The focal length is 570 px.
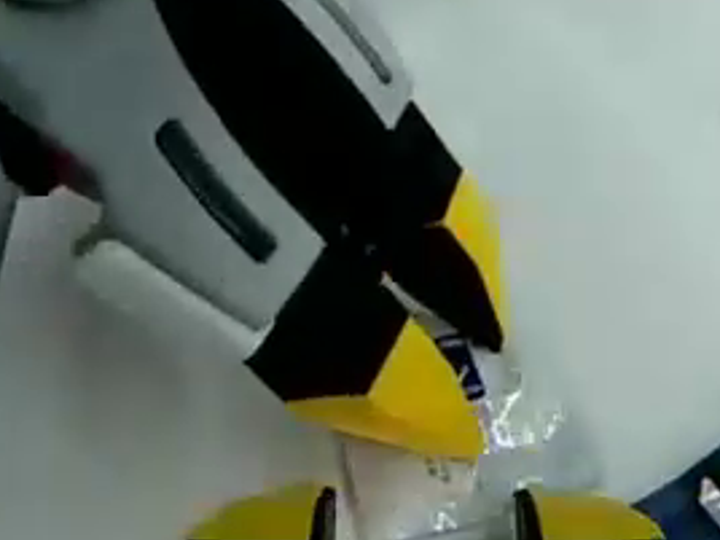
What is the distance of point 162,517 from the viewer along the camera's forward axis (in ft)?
0.417

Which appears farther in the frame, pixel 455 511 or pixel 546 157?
pixel 546 157

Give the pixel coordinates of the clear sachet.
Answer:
[441, 466]

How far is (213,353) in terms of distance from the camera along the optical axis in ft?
0.525

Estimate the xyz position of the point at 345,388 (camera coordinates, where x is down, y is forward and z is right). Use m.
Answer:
(0.021, 0.102, -0.003)

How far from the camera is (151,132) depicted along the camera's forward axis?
0.081m

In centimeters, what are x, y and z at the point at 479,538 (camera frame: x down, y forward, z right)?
(6.5, 12.3, 2.7)

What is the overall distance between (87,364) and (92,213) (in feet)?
0.222

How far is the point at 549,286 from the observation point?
0.175 meters

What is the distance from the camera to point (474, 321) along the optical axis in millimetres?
150

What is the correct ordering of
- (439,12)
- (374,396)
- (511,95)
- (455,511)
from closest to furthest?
1. (374,396)
2. (455,511)
3. (511,95)
4. (439,12)

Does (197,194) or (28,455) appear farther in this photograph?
(28,455)

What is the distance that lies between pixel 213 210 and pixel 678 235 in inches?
6.90

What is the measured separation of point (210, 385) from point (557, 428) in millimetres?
95

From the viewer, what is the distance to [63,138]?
0.073m

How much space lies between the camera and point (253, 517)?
3.78 inches

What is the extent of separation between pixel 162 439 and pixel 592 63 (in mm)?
276

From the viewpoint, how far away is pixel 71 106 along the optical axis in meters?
0.072
